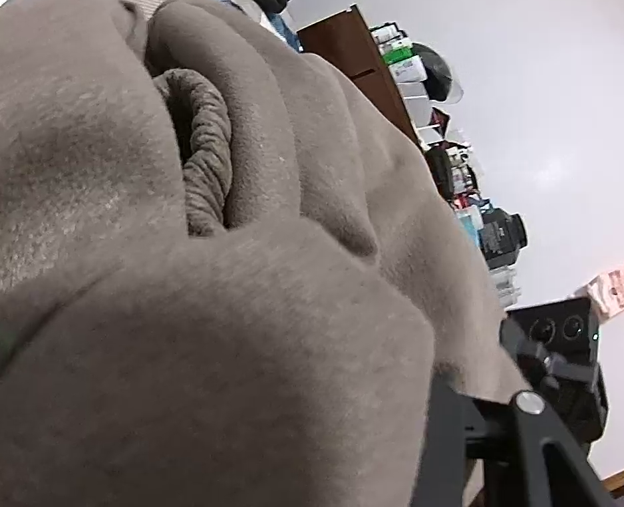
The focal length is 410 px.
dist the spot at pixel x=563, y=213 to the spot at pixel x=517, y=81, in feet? 2.0 feet
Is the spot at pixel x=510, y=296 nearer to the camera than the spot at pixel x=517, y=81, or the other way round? the spot at pixel x=510, y=296
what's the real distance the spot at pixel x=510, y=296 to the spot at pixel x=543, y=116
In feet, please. 2.7 feet
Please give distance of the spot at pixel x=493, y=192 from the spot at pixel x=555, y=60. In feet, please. 2.4 feet
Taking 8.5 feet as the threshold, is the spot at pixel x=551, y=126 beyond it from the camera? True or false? false
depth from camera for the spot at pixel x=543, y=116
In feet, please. 4.8 feet
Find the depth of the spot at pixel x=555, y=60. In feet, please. 4.9 feet
